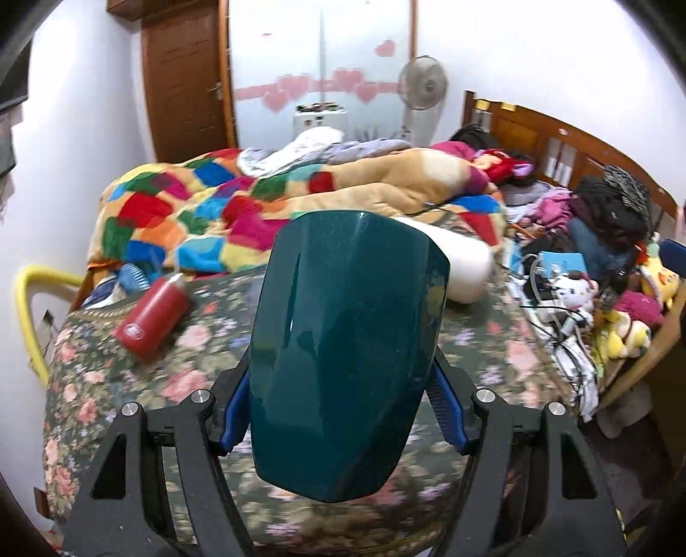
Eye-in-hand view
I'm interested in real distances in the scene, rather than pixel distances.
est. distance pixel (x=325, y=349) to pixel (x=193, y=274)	21.8 inches.
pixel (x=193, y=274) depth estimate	20.2 inches.
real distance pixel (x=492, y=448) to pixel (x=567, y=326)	24.6 inches.
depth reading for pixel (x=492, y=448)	1.9 inches.
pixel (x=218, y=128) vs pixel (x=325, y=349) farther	Pixel (x=218, y=128).
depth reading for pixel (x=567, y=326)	17.4 inches.
